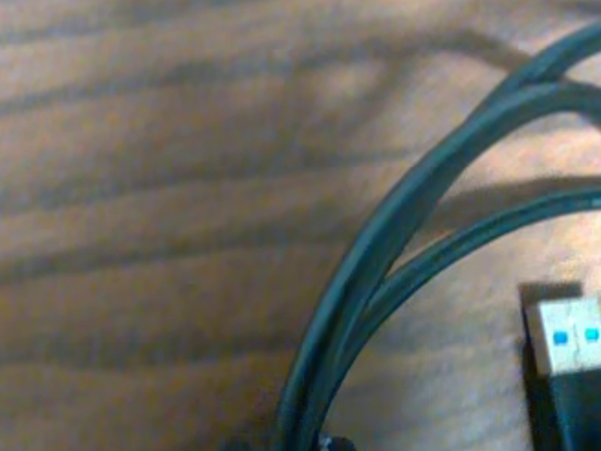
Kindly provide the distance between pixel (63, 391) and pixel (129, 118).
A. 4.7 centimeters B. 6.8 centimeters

A

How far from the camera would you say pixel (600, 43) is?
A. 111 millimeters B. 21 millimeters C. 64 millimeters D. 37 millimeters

A

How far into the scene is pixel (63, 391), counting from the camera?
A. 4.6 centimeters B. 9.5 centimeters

B

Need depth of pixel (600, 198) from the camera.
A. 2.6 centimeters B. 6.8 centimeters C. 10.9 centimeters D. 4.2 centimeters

C

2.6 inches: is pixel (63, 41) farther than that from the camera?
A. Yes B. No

A

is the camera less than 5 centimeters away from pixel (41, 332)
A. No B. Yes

A

